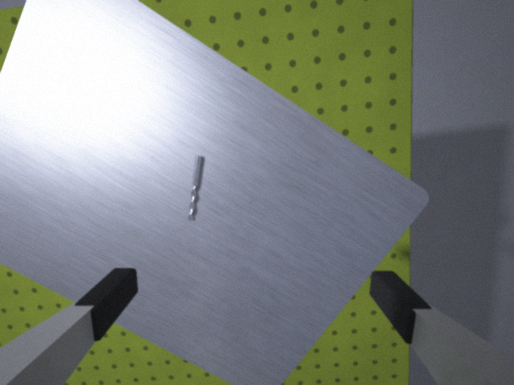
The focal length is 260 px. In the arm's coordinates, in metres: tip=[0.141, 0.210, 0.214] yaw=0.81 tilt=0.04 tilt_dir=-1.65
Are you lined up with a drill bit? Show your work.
Drill bit: pixel (194, 185)
Where the gripper would land: (260, 182)
Gap right in the picture ~ -0.068 m
Gap up in the picture ~ -0.004 m
Picture right, in the arm's axes = (cos(yaw), sin(yaw)) = (cos(0.81), sin(0.81)) = (0.689, 0.724)
Picture up, in the arm's axes = (-sin(yaw), cos(yaw)) = (-0.724, 0.689)
Move = gap right * picture right + gap up * picture up = -0.068 * (0.689, 0.724) + (-0.004) * (-0.724, 0.689) = (-0.044, -0.052) m
New position = tip + move = (0.141, 0.210) + (-0.044, -0.052) = (0.097, 0.158) m
Distance to move = sqrt((-0.044)**2 + (-0.052)**2) = 0.068 m
Lined up (within 0.02 m)? 0.068 >= 0.02, so no
